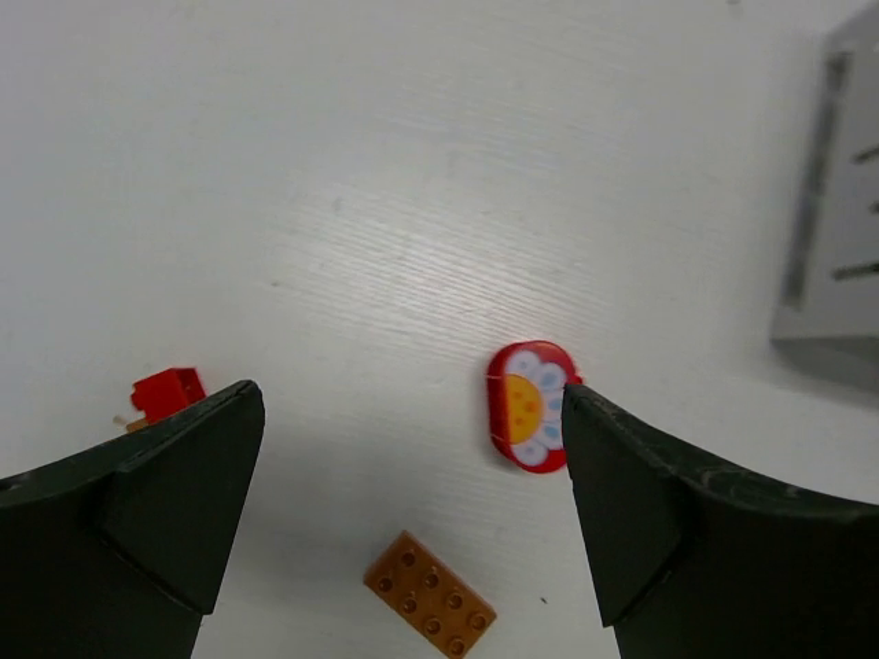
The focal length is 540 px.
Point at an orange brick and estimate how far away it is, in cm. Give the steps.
Position in the image: (414, 582)
Endpoints: (407, 622), (452, 572)
Size in pixels = √((452 - 407)² + (622 - 572)²) = 67 px
True size ≈ 3.3 cm
Distance from the camera = focal length · true size / size in pixels = 540 · 3.3 / 67 = 26.6 cm
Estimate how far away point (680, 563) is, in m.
0.08
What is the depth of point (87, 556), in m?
0.07
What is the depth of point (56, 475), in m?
0.08
